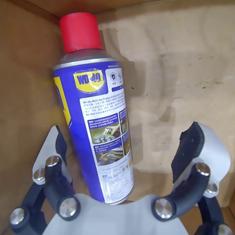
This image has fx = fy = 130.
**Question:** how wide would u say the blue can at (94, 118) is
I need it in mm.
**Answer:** 58

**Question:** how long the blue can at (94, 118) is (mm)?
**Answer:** 189

